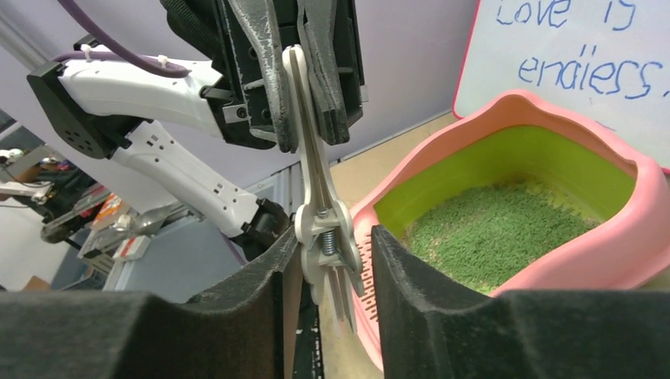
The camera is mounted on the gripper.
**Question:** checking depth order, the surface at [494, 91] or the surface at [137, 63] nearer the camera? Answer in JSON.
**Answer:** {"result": "surface at [137, 63]"}

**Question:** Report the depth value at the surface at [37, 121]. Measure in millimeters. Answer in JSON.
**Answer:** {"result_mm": 673}

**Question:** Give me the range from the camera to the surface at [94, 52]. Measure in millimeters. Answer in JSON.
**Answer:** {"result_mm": 357}

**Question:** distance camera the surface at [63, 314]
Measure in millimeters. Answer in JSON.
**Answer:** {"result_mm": 33}

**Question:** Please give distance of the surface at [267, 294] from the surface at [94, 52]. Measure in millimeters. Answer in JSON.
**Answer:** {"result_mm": 409}

